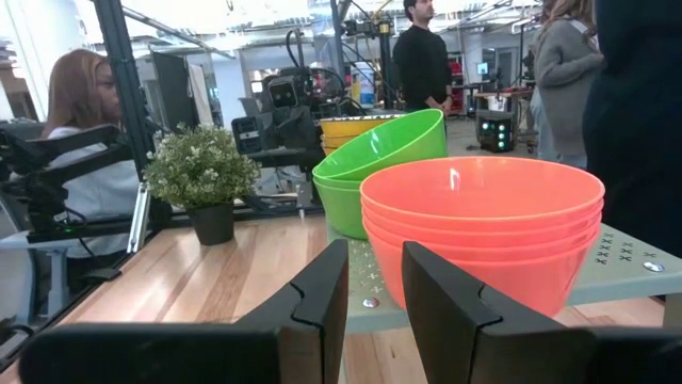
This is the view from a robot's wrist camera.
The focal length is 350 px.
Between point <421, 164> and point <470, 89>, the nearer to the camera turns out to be point <421, 164>.
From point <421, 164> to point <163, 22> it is 183.0 inches.
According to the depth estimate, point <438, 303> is 3.0 inches from the camera.
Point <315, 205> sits 30.0 inches from the camera.
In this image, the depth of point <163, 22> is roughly 154.5 inches.
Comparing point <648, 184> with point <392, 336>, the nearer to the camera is point <392, 336>.
